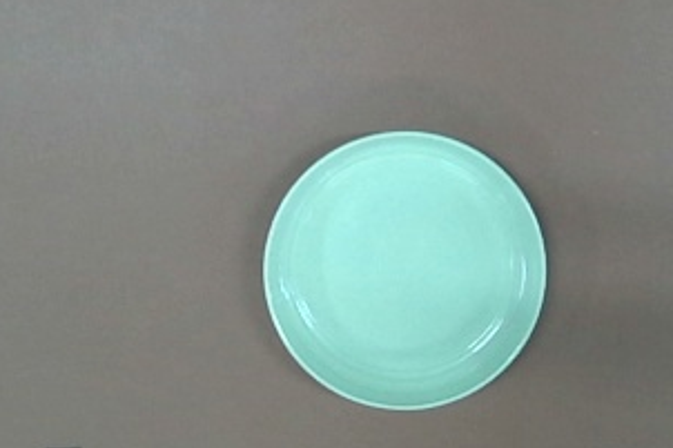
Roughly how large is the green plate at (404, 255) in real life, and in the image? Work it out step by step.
Physical size ≈ 20.0 cm
Edge pixels: (264, 270), (544, 270)
Size in the image = 544 − 264 = 280 px
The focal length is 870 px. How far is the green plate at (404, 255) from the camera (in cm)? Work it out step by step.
Depth = focal length × physical size / size in the image = 870 × 20.0 / 280 = 62.1 cm
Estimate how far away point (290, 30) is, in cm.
62.3
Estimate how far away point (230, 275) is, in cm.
63.6
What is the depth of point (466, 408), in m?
0.65
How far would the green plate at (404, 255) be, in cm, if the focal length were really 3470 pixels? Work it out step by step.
Depth = focal length × physical size / size in the image = 3470 × 20.0 / 280 = 247.9 cm
